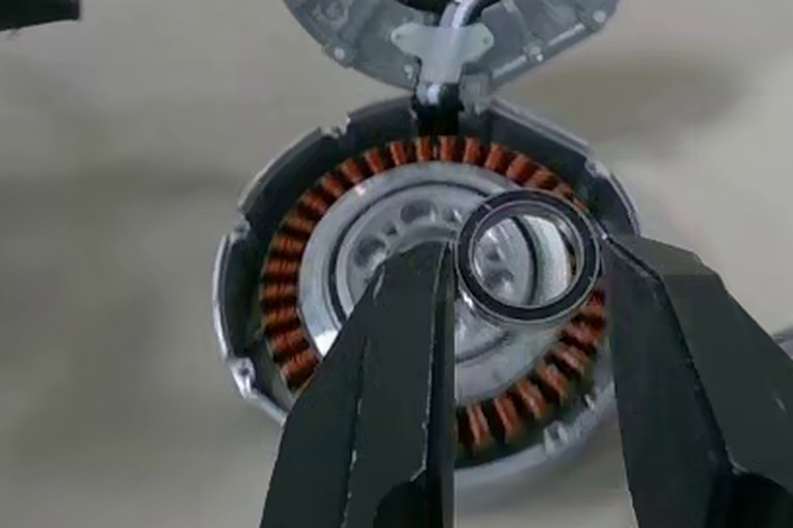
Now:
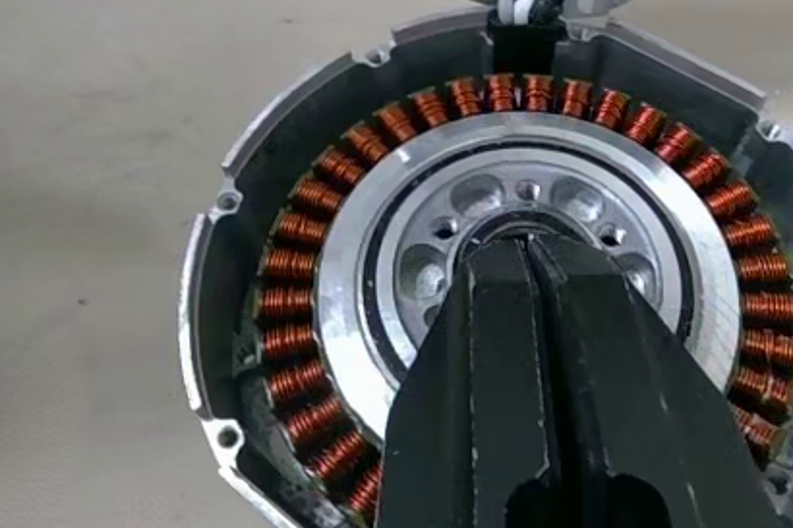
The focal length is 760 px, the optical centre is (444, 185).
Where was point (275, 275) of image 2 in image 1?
[271, 276]
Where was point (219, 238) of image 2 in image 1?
[235, 254]
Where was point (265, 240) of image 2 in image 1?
[265, 254]
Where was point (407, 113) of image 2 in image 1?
[358, 165]
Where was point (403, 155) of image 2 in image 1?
[355, 193]
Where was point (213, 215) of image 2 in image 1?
[231, 238]
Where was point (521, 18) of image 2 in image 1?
[433, 99]
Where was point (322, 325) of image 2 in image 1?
[302, 305]
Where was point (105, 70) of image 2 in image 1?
[145, 133]
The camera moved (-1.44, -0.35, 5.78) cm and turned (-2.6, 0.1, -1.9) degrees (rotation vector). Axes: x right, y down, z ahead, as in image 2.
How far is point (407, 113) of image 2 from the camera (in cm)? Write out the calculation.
Same point in image 1: (358, 165)
Lens distortion: small
Without the rotation = (358, 165) rotated by (2.6, -0.1, 1.9) degrees = (358, 128)
Disparity in x = 358 − 407 = -49 px
Pixels from centre = 358 − 444 = -86 px
Depth = (focal length × move right − pixels from centre × move ahead) ÷ disparity = (760 × (-1.44) − (-86) × 5.78) ÷ (-49) = (-1094.4 − (-497.08)) ÷ (-49) = -597.32 ÷ (-49) = 12.2 cm
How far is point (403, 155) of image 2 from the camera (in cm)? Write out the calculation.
Same point in image 1: (355, 193)
Lens distortion: small
Without the rotation = (355, 193) rotated by (2.6, -0.1, 1.9) degrees = (354, 156)
Disparity in x = 354 − 403 = -49 px
Pixels from centre = 354 − 444 = -90 px
Depth = (focal length × move right − pixels from centre × move ahead) ÷ disparity = (760 × (-1.44) − (-90) × 5.78) ÷ (-49) = (-1094.4 − (-520.2)) ÷ (-49) = -574.2 ÷ (-49) = 11.7 cm
